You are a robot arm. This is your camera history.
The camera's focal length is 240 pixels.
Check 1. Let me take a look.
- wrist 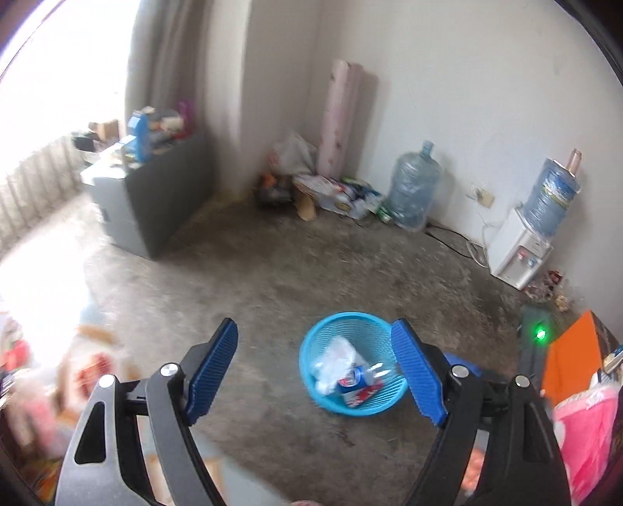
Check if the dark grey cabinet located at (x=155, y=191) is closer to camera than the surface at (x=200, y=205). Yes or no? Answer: yes
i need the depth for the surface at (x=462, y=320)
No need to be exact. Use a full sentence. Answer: The surface at (x=462, y=320) has a depth from the camera of 85 cm.
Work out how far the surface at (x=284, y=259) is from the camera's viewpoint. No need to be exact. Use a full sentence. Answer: In this image, the depth of the surface at (x=284, y=259) is roughly 96 cm.
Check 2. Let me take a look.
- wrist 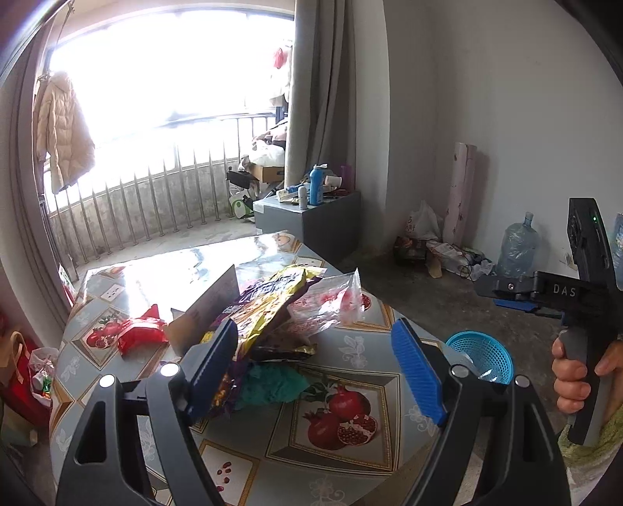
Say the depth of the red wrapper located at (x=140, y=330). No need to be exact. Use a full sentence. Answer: The distance between the lens and the red wrapper located at (x=140, y=330) is 29 cm.
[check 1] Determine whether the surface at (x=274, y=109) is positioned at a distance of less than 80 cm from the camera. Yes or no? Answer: no
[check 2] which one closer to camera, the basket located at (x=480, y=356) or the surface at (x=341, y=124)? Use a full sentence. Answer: Comparing the basket located at (x=480, y=356) with the surface at (x=341, y=124), the nearer to the camera is the basket located at (x=480, y=356).
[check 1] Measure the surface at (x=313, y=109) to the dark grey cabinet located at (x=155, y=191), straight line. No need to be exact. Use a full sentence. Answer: distance from the surface at (x=313, y=109) to the dark grey cabinet located at (x=155, y=191) is roughly 111 cm
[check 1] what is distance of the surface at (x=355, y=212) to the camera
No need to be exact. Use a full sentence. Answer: The surface at (x=355, y=212) has a depth from the camera of 119 cm.
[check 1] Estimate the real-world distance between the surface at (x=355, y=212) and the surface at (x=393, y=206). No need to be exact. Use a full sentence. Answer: Measured point to point, the surface at (x=355, y=212) and the surface at (x=393, y=206) are 23 cm apart.
